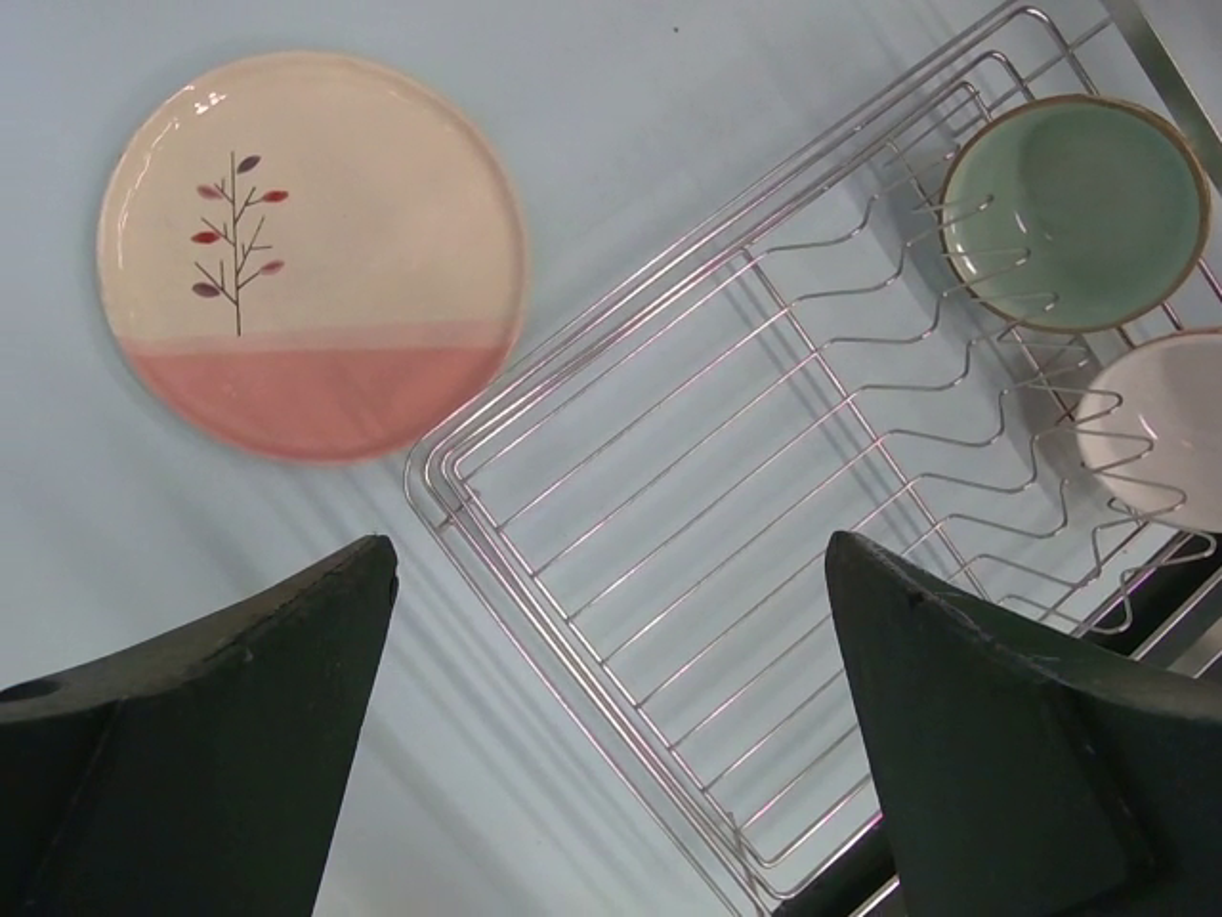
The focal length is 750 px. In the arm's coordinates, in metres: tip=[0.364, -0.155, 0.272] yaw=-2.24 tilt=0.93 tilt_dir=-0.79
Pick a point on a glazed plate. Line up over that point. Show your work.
Glazed plate: at (312, 239)
Where the gripper would land: (541, 516)
Offset right in the picture ~ -0.116 m
Offset up in the picture ~ 0.144 m
Picture right, in the arm's axes = (cos(yaw), sin(yaw)) = (cos(-2.24), sin(-2.24)) = (-0.620, -0.784)
Picture up, in the arm's axes = (-sin(yaw), cos(yaw)) = (0.784, -0.620)
Move = offset right * picture right + offset up * picture up = -0.116 * (-0.620, -0.784) + 0.144 * (0.784, -0.620) = (0.185, 0.002) m
Target = tip + move = (0.364, -0.155) + (0.185, 0.002) = (0.549, -0.153) m
Length of the move = sqrt(0.185**2 + 0.002**2) = 0.185 m
Lined up to begin with (within 0.02 m)? 0.185 >= 0.02, so no
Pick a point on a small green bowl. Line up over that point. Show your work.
Small green bowl: at (1075, 201)
Where the gripper would land: (541, 516)
Offset right in the picture ~ 0.254 m
Offset up in the picture ~ 0.150 m
Picture right, in the arm's axes = (cos(yaw), sin(yaw)) = (cos(-2.24), sin(-2.24)) = (-0.620, -0.784)
Picture up, in the arm's axes = (-sin(yaw), cos(yaw)) = (0.784, -0.620)
Move = offset right * picture right + offset up * picture up = 0.254 * (-0.620, -0.784) + 0.150 * (0.784, -0.620) = (-0.040, -0.292) m
Target = tip + move = (0.364, -0.155) + (-0.040, -0.292) = (0.324, -0.447) m
Length of the move = sqrt((-0.040)**2 + (-0.292)**2) = 0.295 m
Lined up to begin with (within 0.02 m)? 0.295 >= 0.02, so no
